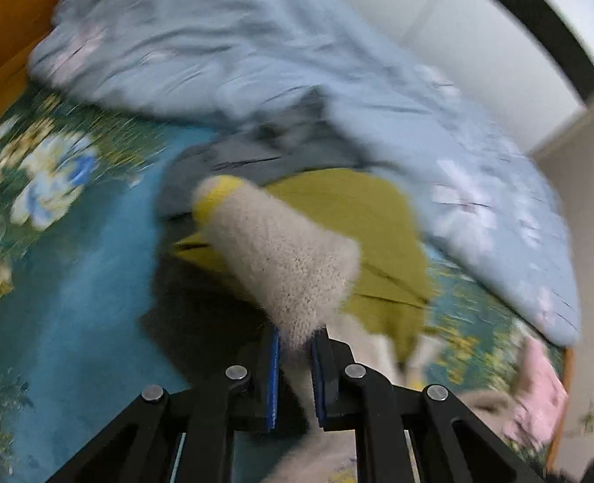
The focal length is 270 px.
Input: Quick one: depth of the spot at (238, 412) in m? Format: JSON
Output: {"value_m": 0.06}
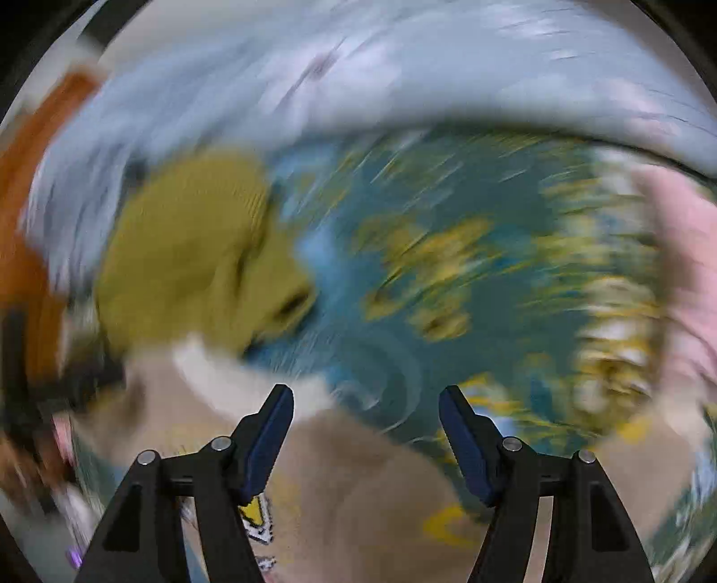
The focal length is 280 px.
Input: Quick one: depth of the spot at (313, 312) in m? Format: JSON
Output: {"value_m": 0.26}
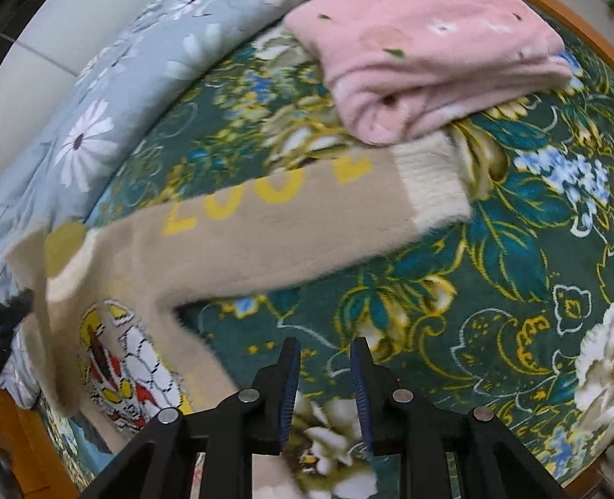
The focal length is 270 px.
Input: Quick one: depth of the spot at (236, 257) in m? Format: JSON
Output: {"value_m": 0.25}
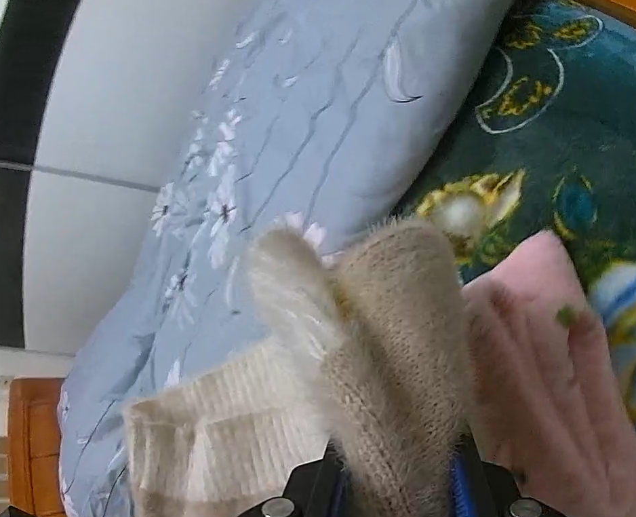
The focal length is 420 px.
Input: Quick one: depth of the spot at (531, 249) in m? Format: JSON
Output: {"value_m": 0.24}
